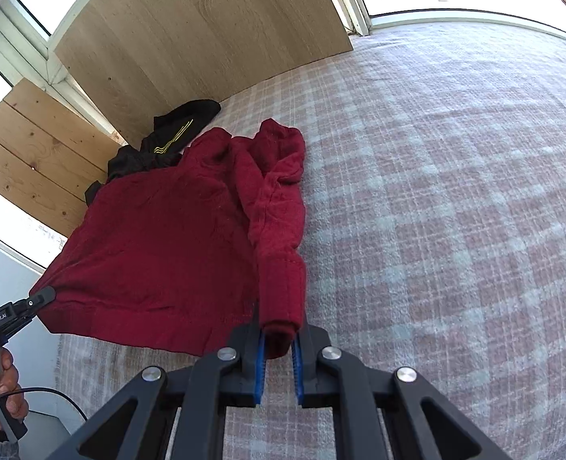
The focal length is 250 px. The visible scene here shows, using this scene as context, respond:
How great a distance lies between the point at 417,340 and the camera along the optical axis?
11.8 cm

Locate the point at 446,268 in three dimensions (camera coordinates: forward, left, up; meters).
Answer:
(0.131, -0.104, -0.023)

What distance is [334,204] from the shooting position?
0.192m

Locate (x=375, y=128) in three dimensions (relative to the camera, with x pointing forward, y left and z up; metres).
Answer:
(0.216, -0.090, 0.100)

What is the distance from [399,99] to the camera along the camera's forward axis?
0.734 feet

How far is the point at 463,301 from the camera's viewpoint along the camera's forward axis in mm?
116

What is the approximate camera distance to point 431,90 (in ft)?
0.692

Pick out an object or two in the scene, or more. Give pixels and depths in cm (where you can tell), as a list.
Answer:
- sweater [166, 239]
- black garment [174, 139]: 41.4 cm
- plaid blanket [438, 215]: 14.9 cm

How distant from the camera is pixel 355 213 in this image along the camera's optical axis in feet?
0.590

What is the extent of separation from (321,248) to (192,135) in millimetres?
336

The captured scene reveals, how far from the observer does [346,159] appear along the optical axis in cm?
21.1

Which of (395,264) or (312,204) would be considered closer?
(395,264)

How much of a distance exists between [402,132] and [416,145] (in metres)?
0.023

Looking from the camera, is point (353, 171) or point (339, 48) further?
point (339, 48)

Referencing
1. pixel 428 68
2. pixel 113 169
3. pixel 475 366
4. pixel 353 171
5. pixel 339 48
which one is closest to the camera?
pixel 475 366

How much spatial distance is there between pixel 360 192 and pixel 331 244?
0.162 feet

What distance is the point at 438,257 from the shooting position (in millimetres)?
137

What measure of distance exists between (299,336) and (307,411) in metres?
0.077
